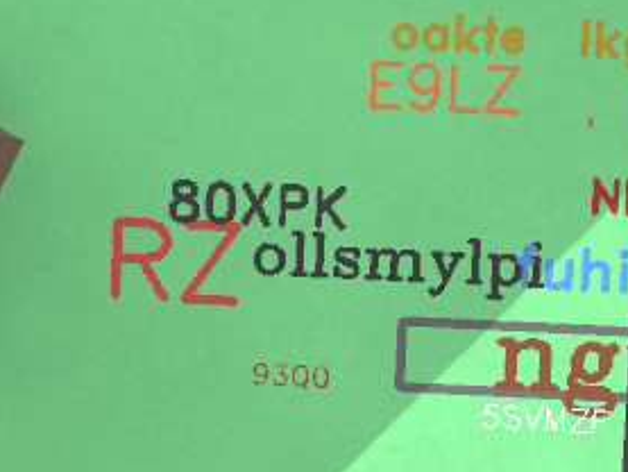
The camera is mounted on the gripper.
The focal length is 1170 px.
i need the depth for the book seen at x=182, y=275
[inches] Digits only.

5.3

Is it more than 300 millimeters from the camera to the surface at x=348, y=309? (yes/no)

no

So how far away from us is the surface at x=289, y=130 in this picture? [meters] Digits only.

0.134

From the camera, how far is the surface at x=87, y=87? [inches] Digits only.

5.3

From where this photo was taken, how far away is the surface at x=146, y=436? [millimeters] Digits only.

135

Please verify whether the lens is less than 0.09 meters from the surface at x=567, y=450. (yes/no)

no

